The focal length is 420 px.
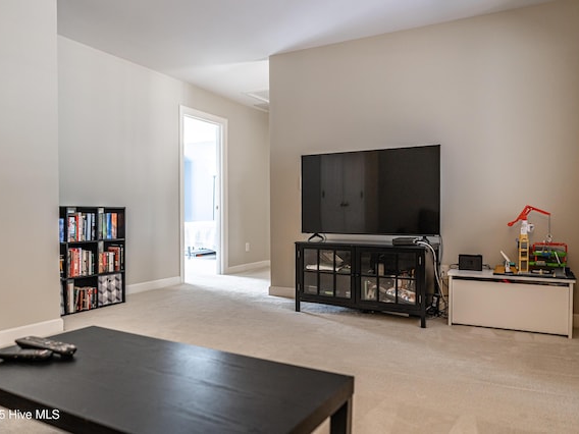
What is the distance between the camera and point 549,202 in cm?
326

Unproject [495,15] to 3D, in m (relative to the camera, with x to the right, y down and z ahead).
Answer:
(1.70, -1.65, 3.43)

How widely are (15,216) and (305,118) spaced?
2673 millimetres

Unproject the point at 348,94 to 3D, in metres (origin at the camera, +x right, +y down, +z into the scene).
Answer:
(0.57, -1.19, 4.07)

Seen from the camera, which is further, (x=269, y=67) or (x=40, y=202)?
(x=269, y=67)

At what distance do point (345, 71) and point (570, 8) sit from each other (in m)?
1.85

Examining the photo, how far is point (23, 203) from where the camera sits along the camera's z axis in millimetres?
2903

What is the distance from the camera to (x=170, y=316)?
3.57m

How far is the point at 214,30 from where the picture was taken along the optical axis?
3.84 m

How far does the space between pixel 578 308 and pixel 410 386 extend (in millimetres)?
1938

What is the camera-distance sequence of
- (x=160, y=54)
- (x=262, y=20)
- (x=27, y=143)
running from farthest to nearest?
(x=160, y=54), (x=262, y=20), (x=27, y=143)

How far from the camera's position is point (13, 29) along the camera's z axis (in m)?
2.85

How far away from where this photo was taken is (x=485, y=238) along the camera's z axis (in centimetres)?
346

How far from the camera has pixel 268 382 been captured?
120 cm

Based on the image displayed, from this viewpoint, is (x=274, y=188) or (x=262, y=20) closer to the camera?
(x=262, y=20)

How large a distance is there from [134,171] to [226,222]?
167 centimetres

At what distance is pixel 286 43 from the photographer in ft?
13.6

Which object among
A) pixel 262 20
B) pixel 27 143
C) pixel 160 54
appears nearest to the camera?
pixel 27 143

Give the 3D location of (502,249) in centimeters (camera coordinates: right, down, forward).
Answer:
(173, 26, 340)

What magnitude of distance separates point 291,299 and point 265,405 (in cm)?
325

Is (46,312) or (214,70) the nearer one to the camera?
(46,312)

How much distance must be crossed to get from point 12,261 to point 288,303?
2300 millimetres

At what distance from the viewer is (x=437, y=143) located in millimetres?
3645
